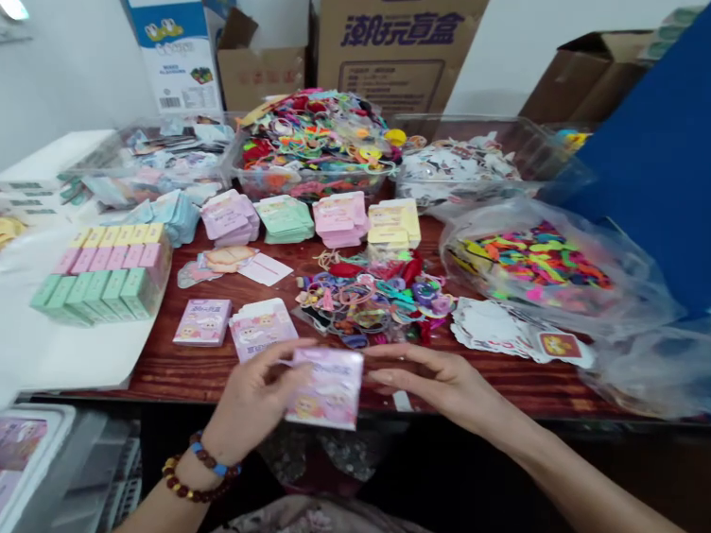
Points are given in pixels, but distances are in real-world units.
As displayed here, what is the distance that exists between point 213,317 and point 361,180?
455 millimetres

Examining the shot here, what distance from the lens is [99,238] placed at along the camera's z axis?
0.397 m

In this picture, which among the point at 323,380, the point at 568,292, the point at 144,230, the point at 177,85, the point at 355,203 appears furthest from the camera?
the point at 177,85

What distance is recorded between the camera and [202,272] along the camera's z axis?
1.588 feet

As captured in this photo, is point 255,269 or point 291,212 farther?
point 291,212

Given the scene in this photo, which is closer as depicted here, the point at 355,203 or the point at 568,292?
the point at 568,292

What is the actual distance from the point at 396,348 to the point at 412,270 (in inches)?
8.44

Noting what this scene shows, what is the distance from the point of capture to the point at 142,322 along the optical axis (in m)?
0.379

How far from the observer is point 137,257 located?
0.385 meters

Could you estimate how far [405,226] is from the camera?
0.561 meters

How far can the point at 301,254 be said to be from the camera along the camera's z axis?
1.813ft

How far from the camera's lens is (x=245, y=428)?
21.9 centimetres

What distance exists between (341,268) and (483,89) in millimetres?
1539

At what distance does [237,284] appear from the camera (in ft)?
1.562

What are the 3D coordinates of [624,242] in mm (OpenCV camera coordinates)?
(373, -45, 536)

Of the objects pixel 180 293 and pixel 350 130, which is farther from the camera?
pixel 350 130

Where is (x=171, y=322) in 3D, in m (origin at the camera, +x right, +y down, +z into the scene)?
(-0.281, 0.116, 0.403)

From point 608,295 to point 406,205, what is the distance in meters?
0.333

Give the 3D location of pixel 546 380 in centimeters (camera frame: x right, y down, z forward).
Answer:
(23.0, 19.0, 44.1)

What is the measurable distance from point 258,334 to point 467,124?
3.229ft

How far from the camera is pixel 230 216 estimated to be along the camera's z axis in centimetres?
52.2

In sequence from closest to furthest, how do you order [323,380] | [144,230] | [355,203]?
[323,380] → [144,230] → [355,203]

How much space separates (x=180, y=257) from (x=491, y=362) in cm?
54.6
